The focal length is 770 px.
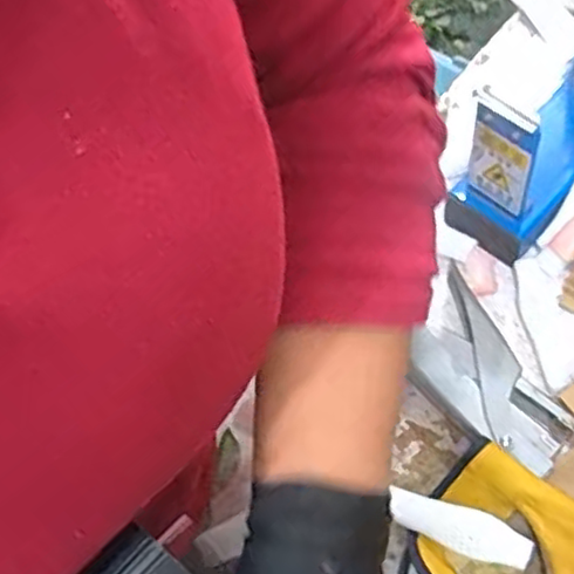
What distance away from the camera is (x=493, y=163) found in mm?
469

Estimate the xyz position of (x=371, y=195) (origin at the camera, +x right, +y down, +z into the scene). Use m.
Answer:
(0.035, -0.035, 0.307)

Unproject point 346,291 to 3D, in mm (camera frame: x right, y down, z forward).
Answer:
(24, 2, 300)

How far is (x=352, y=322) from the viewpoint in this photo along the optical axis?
0.982ft

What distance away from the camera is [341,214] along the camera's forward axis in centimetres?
30.3

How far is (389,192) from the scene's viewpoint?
0.31m

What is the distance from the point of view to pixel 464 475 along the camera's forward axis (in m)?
0.41

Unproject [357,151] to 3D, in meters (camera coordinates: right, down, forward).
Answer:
(0.029, -0.051, 0.304)

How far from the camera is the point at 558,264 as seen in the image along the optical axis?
0.50m

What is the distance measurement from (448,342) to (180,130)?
290mm

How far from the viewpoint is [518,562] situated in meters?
0.38

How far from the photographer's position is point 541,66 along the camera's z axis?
64.2cm

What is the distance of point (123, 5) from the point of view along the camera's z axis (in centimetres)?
19.3
